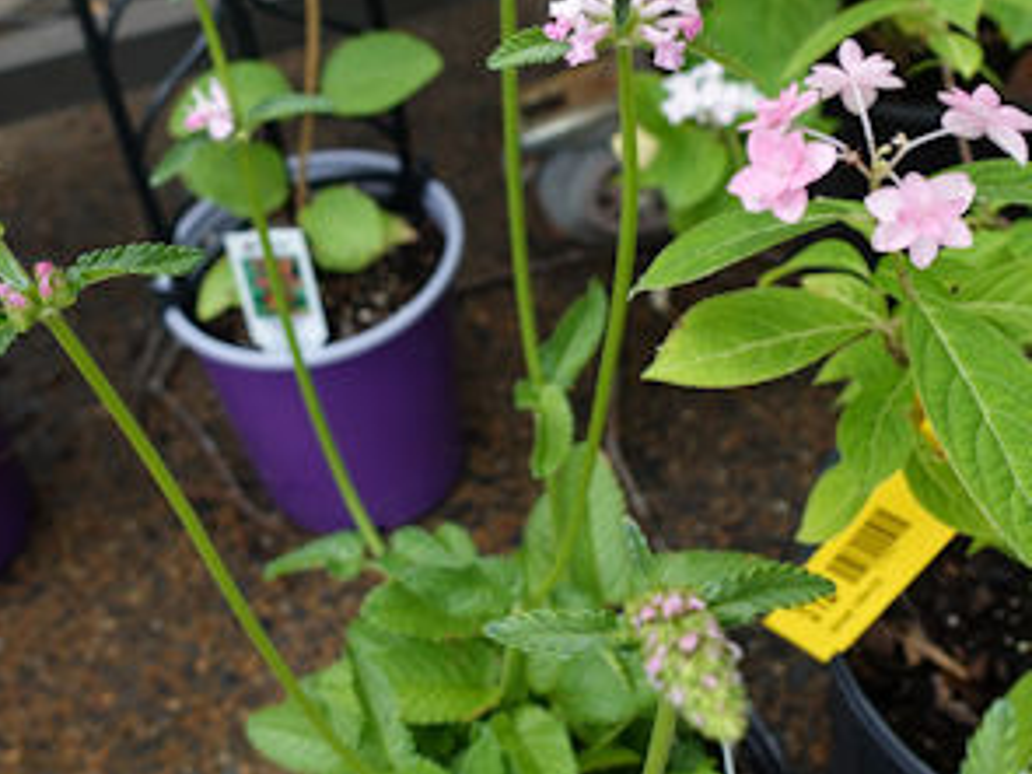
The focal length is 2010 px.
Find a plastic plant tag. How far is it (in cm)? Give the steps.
Location: (865, 569)
Edge pixels: (799, 646), (918, 502)
Size in pixels = sqrt((918 - 799)^2 + (646 - 502)^2) = 187 px
Actual size ≈ 7.7 cm
Depth = focal length * actual size / size in pixels = 2010 * 7.7 / 187 = 82.8 cm
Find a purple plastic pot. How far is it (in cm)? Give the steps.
Location: (348, 383)
Edge pixels: (320, 152), (383, 527)
Size in pixels = sqrt((383 - 320)^2 + (527 - 152)^2) = 380 px
Actual size ≈ 21.5 cm
Depth = focal length * actual size / size in pixels = 2010 * 21.5 / 380 = 113.7 cm
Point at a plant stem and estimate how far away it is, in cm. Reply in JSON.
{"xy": [509, 29], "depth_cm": 74.0}
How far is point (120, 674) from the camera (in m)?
1.149
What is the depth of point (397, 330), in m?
1.098
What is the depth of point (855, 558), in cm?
83.4
